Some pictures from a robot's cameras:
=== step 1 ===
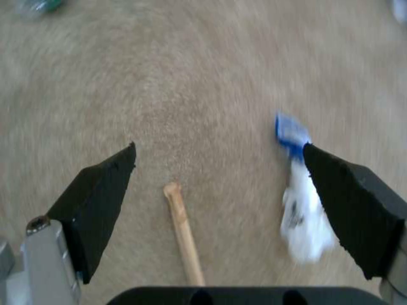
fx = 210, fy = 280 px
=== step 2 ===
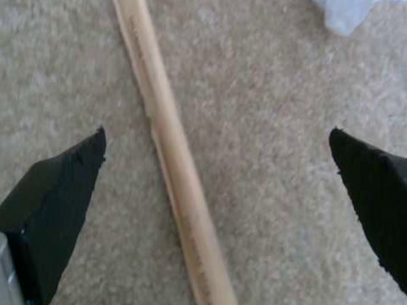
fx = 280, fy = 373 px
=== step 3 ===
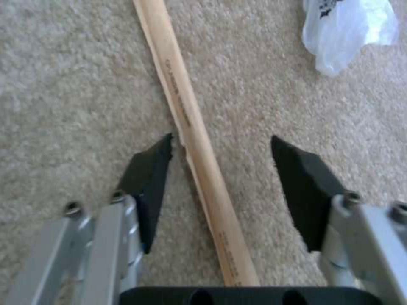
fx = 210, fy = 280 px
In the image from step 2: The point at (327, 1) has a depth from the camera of 23.2 centimeters.
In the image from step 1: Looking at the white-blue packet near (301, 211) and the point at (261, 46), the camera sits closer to the white-blue packet near (301, 211).
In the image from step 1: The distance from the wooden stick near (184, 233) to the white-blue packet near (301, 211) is 16.8 centimeters.
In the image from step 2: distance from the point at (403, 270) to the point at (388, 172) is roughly 2.3 centimeters
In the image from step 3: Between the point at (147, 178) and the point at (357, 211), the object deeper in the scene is the point at (147, 178).
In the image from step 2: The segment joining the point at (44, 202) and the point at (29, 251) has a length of 1.1 centimeters.
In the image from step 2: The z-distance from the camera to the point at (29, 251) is 7.0 centimeters.
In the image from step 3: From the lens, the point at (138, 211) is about 8.6 centimeters away.
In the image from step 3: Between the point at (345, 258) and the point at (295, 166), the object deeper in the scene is the point at (295, 166).
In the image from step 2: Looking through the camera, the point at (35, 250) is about 7.3 centimeters away.
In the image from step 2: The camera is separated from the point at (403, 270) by 8.6 centimeters.
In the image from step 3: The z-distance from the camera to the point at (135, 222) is 8.4 centimeters.
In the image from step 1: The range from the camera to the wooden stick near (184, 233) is 28.2 centimeters.
